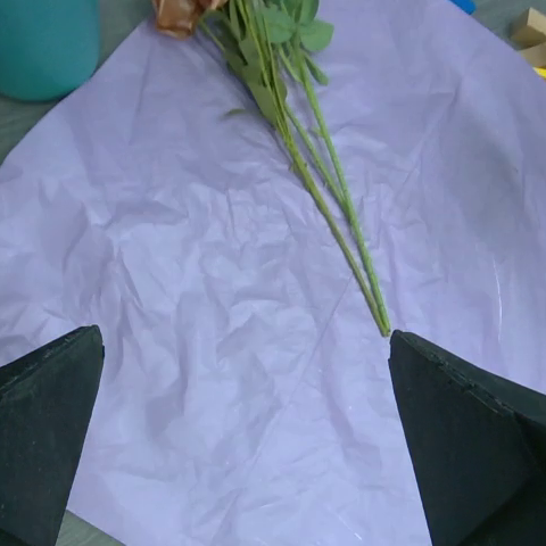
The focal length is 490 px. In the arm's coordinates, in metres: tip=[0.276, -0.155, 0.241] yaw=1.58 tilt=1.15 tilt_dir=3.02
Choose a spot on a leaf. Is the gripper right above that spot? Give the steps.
Leaf: pixel (317, 31)
Going straight down, the gripper lands at: (162, 375)
Offset right in the image ≈ 0.121 m
Offset up in the image ≈ 0.300 m
Image right, in the arm's axes = (cos(yaw), sin(yaw)) = (cos(1.58), sin(1.58)) = (-0.009, 1.000)
Image up, in the arm's axes = (-sin(yaw), cos(yaw)) = (-1.000, -0.009)
Move = offset right * image right + offset up * image up = 0.121 * (-0.009, 1.000) + 0.300 * (-1.000, -0.009) = (-0.301, 0.118) m
New position = tip + move = (0.276, -0.155) + (-0.301, 0.118) = (-0.025, -0.037) m
Length of the move = sqrt((-0.301)^2 + 0.118^2) = 0.323 m
Lined up (within 0.02 m)? 0.323 >= 0.02, so no
